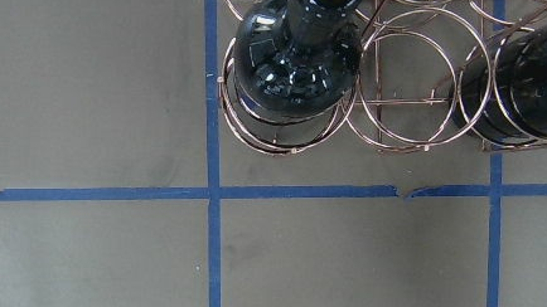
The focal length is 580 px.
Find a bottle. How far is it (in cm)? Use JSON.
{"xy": [298, 43], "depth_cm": 28.2}
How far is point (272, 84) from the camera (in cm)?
31.6
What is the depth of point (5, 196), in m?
0.48
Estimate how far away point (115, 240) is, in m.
0.49
